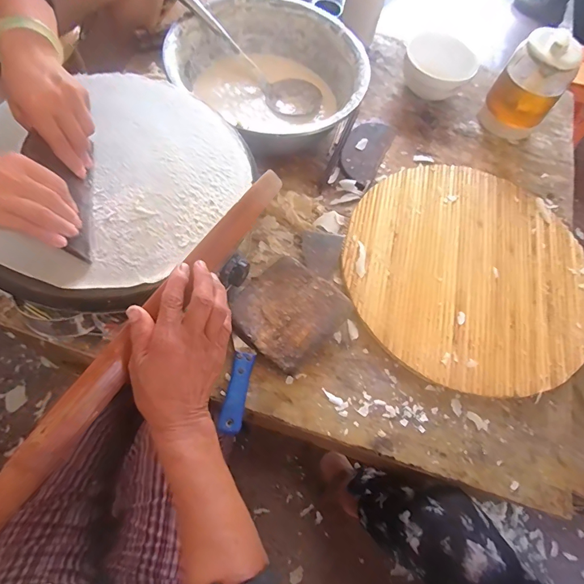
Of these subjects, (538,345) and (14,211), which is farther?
(538,345)

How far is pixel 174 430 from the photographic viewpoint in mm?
345

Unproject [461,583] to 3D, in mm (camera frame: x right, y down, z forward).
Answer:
(218, 375, 495)

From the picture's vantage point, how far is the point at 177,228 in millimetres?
500

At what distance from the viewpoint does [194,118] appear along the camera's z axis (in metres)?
0.59

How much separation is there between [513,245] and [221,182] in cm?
52.7

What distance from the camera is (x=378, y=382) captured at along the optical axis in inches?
23.72

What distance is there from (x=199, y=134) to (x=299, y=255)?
238 millimetres

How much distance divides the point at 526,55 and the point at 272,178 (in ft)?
2.15

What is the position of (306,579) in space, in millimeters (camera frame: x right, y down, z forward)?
(33, 654, 867)

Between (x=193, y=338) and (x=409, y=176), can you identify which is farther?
(x=409, y=176)

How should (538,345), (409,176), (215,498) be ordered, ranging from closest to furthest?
1. (215,498)
2. (538,345)
3. (409,176)

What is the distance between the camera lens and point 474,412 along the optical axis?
599mm

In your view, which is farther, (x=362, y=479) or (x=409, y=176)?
(x=409, y=176)

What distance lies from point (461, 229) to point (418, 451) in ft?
1.32

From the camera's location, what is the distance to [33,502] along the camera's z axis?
0.45m

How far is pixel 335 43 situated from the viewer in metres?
0.81

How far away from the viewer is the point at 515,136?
0.88 m

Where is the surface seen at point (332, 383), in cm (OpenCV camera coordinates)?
(6.0, 13.6, 58.6)

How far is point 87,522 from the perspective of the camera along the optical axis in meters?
0.47

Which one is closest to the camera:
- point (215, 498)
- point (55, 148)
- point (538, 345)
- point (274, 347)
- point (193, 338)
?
point (215, 498)

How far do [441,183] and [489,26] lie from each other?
208.8 centimetres

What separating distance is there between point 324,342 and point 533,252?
1.410 ft
